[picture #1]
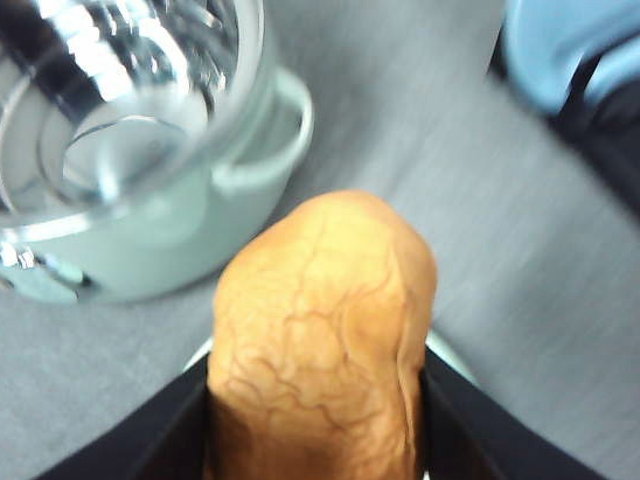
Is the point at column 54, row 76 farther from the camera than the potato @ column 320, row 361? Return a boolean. true
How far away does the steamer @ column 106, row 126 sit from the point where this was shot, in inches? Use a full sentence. From the lens, the steamer @ column 106, row 126 is about 15.7 in away.
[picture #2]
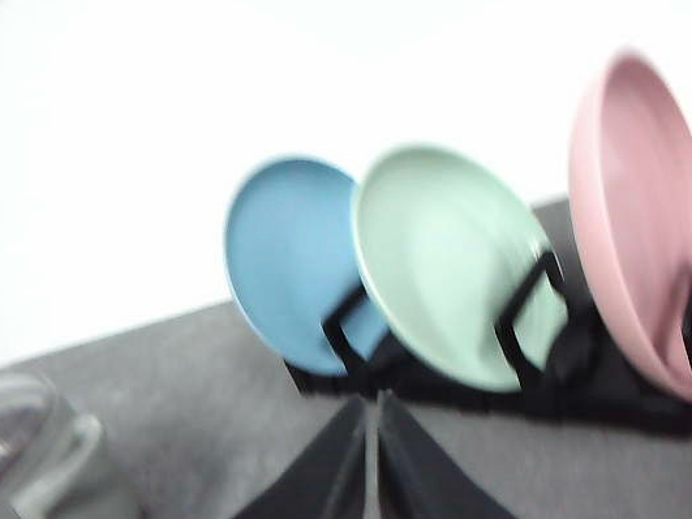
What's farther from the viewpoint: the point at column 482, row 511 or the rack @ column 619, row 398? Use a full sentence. Ranking the point at column 482, row 511 and the rack @ column 619, row 398 by depth, the farther comes out as the rack @ column 619, row 398.
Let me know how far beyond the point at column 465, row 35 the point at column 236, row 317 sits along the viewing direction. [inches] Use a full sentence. The front-to-back separation from the point at column 465, row 35 back to the point at column 236, row 317 is 5.7 in.
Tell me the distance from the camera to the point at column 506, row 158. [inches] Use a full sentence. Seen from the camera, the point at column 506, row 158 lies at a depth of 28.2 in.
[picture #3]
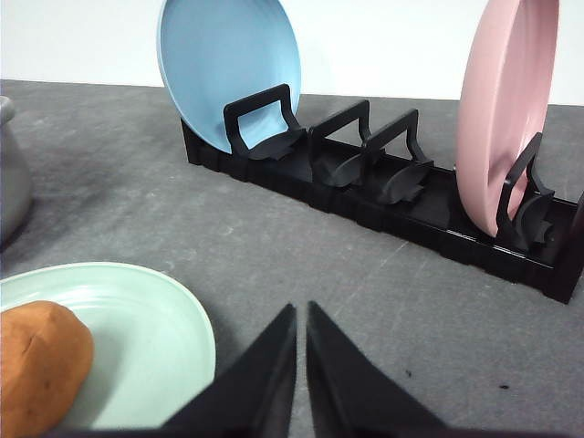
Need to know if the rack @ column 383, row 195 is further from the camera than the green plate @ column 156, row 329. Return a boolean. true
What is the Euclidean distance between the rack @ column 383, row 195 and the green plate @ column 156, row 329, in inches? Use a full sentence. Taking depth into account, the rack @ column 383, row 195 and the green plate @ column 156, row 329 are 8.5 in apart.
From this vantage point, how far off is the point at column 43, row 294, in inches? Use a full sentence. Seen from the camera, the point at column 43, row 294 lies at a depth of 11.2 in.
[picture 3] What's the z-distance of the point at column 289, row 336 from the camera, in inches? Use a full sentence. The point at column 289, row 336 appears at a camera distance of 4.0 in.
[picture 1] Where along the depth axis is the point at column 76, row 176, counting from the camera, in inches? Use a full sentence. In camera coordinates, the point at column 76, row 176 has a depth of 15.1 in.
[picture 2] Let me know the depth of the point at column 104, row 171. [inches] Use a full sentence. The distance between the lens and the point at column 104, row 171 is 32.7 in.
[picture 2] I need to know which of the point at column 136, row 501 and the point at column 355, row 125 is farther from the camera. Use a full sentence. Depth comparison of the point at column 136, row 501 and the point at column 355, row 125: the farther is the point at column 355, row 125.
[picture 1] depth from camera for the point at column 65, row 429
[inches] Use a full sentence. The distance between the lens and the point at column 65, row 429 is 13.9 in.
